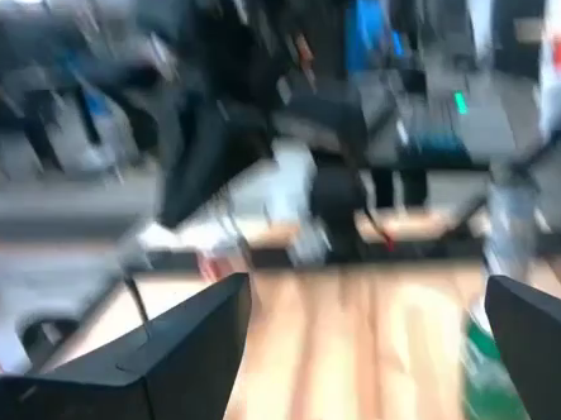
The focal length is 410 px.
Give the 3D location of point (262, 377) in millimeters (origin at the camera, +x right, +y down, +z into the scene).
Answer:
(-19, 191, 467)

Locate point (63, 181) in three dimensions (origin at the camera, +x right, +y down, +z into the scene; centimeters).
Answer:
(-201.9, -26.5, 413.6)

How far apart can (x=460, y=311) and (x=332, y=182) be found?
0.246 metres

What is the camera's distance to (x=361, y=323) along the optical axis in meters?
0.522

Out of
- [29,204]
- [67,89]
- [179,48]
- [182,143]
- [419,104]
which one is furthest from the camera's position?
[67,89]

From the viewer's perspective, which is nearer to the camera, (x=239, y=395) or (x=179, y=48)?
(x=179, y=48)

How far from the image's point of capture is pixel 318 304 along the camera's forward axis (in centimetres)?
57.0

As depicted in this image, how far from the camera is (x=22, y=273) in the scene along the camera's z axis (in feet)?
8.545

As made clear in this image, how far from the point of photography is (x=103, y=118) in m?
4.452

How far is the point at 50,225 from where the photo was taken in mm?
3215

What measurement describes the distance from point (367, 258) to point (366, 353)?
0.186m

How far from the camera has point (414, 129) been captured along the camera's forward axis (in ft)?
3.180

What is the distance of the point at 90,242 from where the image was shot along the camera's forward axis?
112.19 inches

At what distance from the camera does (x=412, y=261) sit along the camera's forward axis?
24.31 inches

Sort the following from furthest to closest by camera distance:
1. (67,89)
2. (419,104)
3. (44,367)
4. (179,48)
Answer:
(67,89) > (419,104) > (44,367) > (179,48)

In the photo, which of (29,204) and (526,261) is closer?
(526,261)

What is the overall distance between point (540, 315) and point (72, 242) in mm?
3157

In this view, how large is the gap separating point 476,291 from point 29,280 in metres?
2.613

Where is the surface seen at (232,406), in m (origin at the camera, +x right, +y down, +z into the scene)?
(-0.050, 0.210, 0.439)

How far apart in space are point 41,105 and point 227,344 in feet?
15.009

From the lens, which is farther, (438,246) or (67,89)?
(67,89)

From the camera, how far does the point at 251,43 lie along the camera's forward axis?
0.799 feet

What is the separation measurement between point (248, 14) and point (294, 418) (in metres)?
0.367
